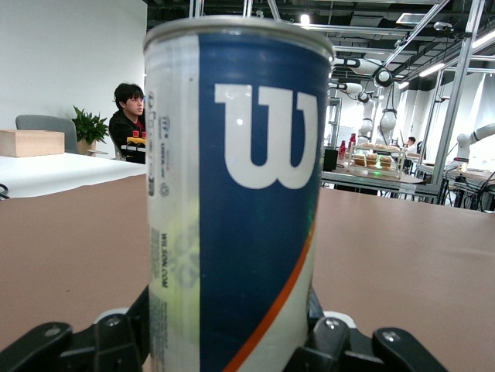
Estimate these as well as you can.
**Question:** How far must I translate sideways so my jaws align with the can at (239,201)?
**Answer:** 0.8 cm to the right.

**Question:** What vertical jog, in the tool frame, puts the fingertips in line with the can at (239,201)?
[a] 6.6 cm up
[b] 6.6 cm down
**Answer:** a

